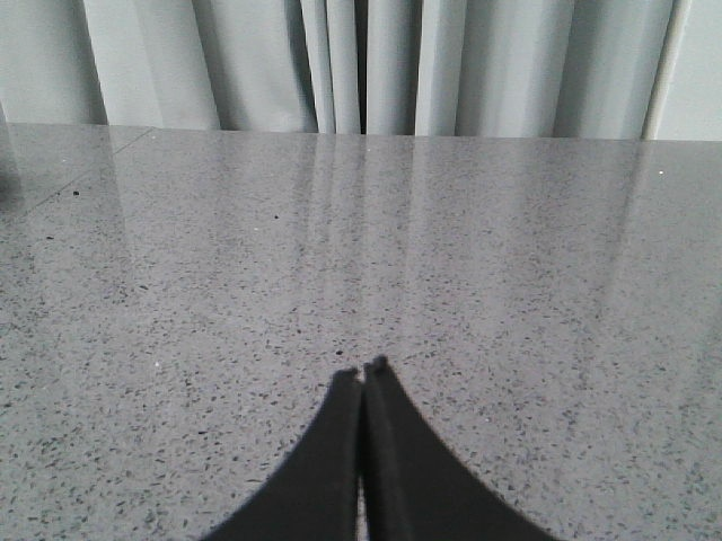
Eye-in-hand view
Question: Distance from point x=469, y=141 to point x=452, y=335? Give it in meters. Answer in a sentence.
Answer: The distance from point x=452, y=335 to point x=469, y=141 is 0.392 meters.

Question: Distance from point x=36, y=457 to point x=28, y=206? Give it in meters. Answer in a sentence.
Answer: The distance from point x=28, y=206 to point x=36, y=457 is 0.275 meters.

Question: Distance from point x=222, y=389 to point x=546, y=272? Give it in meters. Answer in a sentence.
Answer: The distance from point x=546, y=272 to point x=222, y=389 is 0.206 meters.

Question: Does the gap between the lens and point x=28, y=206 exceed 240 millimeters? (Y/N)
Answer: Y

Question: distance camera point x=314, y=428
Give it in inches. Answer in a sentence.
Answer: Point x=314, y=428 lies at roughly 3.4 inches from the camera.

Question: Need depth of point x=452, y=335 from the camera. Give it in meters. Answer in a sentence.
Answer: The camera is separated from point x=452, y=335 by 0.278 meters.

